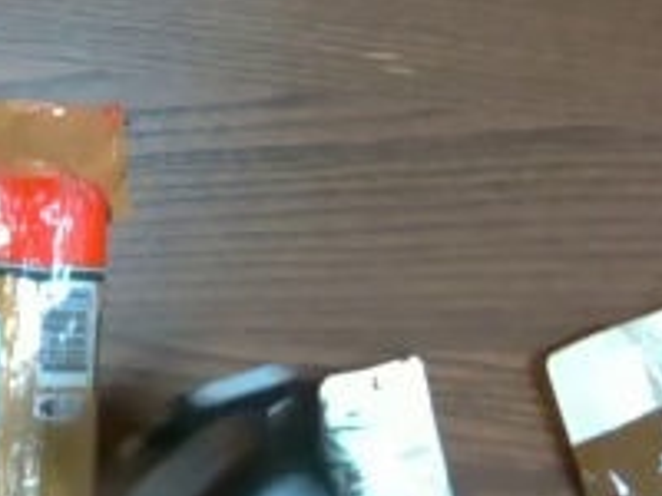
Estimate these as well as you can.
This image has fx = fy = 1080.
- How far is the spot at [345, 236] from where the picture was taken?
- 0.537m
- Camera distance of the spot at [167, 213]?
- 0.496m
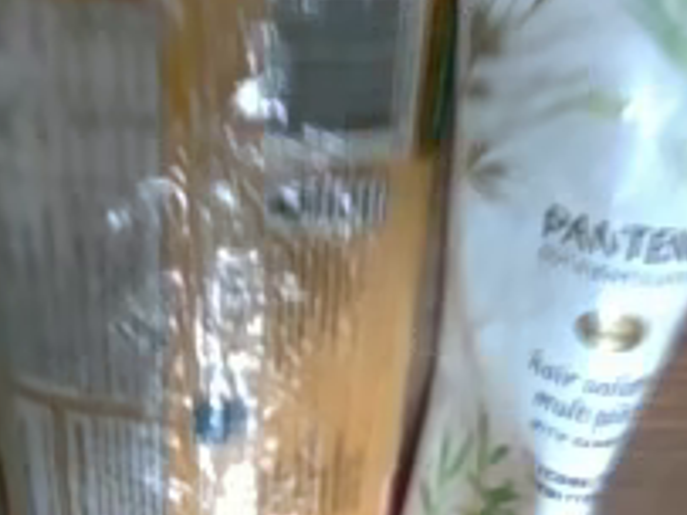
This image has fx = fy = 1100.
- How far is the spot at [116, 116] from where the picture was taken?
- 0.189m
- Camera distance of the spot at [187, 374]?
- 0.217m
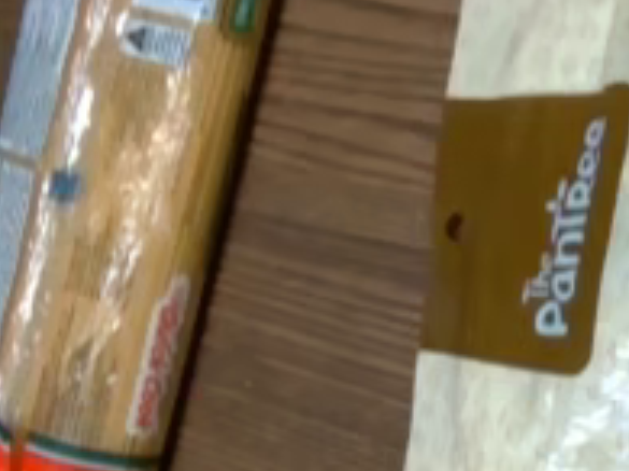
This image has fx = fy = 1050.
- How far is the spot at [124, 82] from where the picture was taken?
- 0.330m
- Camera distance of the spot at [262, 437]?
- 0.323m
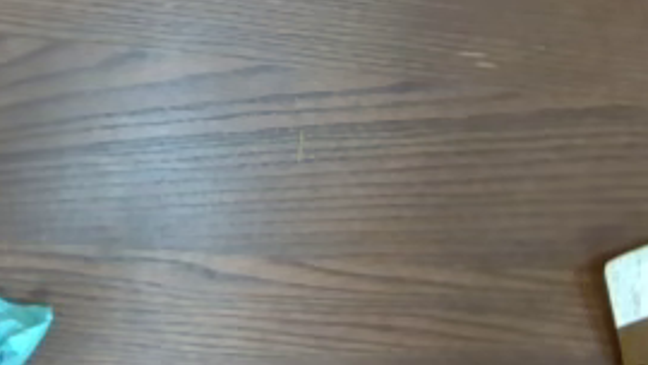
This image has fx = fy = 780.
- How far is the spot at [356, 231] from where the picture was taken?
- 0.503m
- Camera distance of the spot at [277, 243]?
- 0.485m
